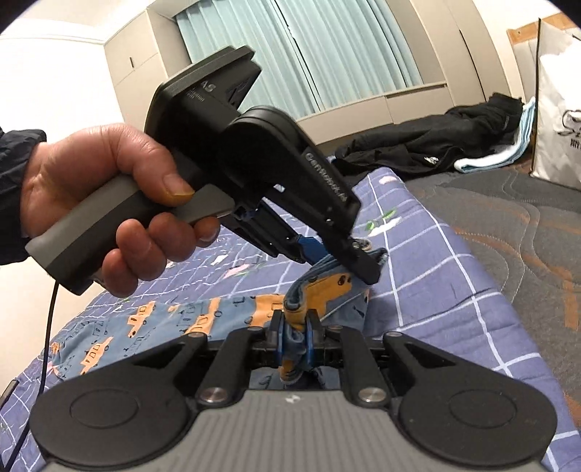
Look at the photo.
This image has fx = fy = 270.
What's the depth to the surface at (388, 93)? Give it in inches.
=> I'd estimate 58.1 inches.
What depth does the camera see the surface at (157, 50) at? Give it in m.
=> 1.437 metres from the camera.
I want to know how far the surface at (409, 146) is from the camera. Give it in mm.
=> It's about 757 millimetres away.
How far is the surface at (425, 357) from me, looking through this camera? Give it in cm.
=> Looks like 7.3 centimetres.
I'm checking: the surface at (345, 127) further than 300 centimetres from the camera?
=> Nope
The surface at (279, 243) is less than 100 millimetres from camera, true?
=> Nope
